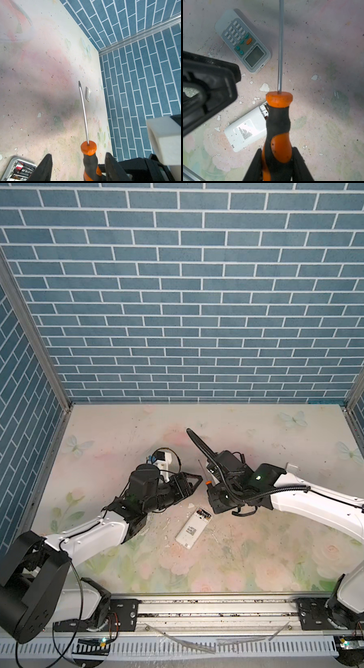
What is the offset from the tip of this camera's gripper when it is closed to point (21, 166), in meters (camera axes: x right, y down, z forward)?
(-0.104, 0.063, 0.062)

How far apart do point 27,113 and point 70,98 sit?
0.513ft

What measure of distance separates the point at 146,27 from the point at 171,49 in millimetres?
188

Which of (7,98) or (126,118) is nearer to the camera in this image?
(7,98)

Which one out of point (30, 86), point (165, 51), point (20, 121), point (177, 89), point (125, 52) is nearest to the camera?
point (20, 121)

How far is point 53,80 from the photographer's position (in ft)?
0.907

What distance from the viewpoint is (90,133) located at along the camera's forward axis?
1.357ft

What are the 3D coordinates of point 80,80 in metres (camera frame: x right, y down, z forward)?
(-0.047, -0.038, 0.424)

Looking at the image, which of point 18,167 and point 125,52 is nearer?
point 18,167

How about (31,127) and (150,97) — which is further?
(150,97)

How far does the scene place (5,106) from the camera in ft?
0.508

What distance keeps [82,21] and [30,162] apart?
23.78 inches

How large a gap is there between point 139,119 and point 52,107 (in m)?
0.595

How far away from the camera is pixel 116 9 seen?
1.752 feet

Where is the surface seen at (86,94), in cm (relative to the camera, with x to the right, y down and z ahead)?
(-2.0, 1.8, 45.2)

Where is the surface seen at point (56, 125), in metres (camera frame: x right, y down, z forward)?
(-0.091, 0.087, 0.251)

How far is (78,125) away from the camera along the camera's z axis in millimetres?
344

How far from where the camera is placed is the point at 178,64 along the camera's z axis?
63.8 centimetres

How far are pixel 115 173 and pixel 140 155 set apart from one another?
2.357 ft

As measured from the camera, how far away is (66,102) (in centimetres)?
30.8

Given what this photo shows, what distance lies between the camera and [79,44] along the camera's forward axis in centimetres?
49.7

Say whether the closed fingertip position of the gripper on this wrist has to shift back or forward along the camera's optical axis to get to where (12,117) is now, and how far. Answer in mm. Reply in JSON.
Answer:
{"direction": "forward", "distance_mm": 72}

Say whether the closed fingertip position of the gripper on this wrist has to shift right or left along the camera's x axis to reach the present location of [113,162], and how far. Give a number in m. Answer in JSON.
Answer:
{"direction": "right", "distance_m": 0.030}

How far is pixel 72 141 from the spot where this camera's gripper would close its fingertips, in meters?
0.232

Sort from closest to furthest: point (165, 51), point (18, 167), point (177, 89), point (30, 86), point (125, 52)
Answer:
point (18, 167)
point (30, 86)
point (177, 89)
point (165, 51)
point (125, 52)

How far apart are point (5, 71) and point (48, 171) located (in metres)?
0.179

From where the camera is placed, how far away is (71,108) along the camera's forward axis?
0.328m
